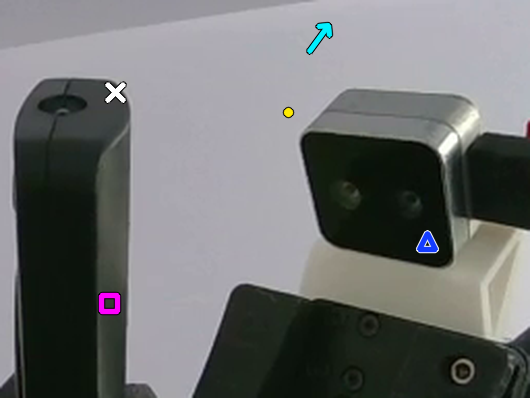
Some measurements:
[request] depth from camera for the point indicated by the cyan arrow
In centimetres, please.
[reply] 105.0
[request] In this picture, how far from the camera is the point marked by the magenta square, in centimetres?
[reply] 9.1
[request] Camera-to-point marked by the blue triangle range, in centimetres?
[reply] 22.9
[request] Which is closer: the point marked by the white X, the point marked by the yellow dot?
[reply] point marked by the white X
